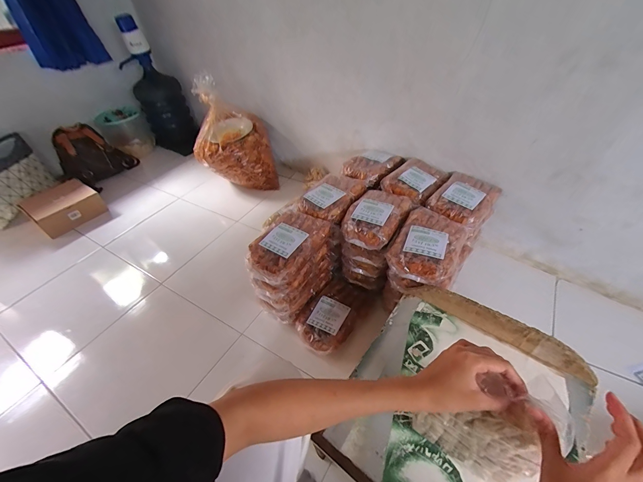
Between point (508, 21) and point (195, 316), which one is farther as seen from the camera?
point (195, 316)

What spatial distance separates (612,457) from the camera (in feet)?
0.81

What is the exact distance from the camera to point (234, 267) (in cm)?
138.6

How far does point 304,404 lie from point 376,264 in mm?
542

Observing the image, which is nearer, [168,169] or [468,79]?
[468,79]

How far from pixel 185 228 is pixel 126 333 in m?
0.75

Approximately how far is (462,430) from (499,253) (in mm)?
785

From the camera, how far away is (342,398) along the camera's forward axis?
33.1cm

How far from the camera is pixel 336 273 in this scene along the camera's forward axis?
3.323 ft

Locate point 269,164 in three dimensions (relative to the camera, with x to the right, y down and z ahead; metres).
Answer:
(-0.246, -0.367, 1.389)

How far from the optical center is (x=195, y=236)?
170.0 cm

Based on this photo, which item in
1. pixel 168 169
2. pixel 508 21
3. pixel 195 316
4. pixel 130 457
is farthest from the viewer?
pixel 168 169

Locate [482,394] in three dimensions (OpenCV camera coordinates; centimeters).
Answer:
(17.8, 17.0, 32.1)

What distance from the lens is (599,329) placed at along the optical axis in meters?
0.82

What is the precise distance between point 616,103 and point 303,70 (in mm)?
1087

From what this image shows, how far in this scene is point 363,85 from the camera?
1.10 meters

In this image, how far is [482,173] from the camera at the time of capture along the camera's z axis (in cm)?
94.1

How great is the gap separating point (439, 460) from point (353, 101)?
1.16 m

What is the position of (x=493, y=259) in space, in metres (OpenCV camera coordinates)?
(0.592, 0.062, 1.004)

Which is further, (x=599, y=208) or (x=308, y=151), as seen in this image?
(x=308, y=151)

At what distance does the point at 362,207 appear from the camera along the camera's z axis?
849mm

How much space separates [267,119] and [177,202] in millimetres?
625

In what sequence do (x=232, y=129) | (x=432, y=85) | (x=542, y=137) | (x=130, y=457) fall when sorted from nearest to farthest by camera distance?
(x=130, y=457) < (x=542, y=137) < (x=432, y=85) < (x=232, y=129)
